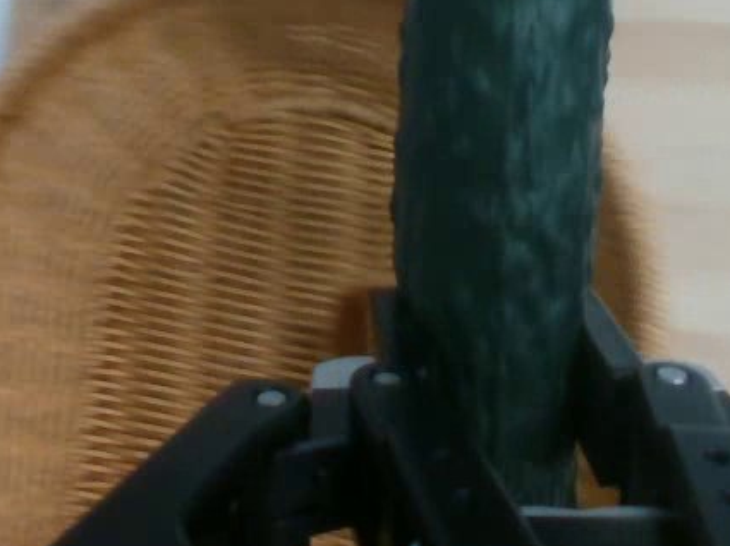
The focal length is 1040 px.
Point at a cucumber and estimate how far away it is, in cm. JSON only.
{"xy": [511, 126], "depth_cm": 14.5}
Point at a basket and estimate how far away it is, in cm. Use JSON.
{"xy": [157, 313], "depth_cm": 42.5}
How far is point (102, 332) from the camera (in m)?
0.42
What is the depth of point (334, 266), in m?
0.42
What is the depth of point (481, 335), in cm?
14.9
